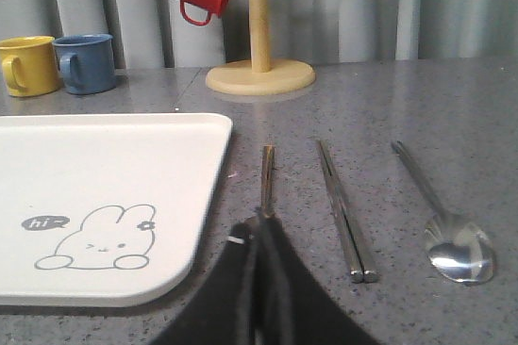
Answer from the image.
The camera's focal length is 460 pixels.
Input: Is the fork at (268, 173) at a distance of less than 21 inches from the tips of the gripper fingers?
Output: yep
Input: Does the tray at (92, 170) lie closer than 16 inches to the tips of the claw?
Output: yep
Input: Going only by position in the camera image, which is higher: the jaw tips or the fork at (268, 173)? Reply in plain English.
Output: In the camera image, the fork at (268, 173) appears higher than the jaw tips.
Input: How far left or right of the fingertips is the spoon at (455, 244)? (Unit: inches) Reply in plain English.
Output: Probably 5 inches to the right.
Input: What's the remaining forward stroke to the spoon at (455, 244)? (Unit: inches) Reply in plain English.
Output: About 5 inches along the axis.
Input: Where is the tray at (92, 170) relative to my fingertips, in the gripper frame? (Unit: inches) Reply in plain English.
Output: Go 5 inches to the left, 4 inches down and 10 inches forward.
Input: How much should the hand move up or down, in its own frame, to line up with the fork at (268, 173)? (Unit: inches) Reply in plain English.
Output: Go 4 inches down.
